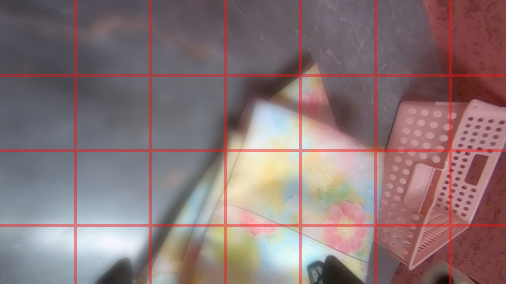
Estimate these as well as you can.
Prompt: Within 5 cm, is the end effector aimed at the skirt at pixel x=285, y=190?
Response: no

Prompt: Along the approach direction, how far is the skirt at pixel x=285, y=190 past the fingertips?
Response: around 9.7 cm

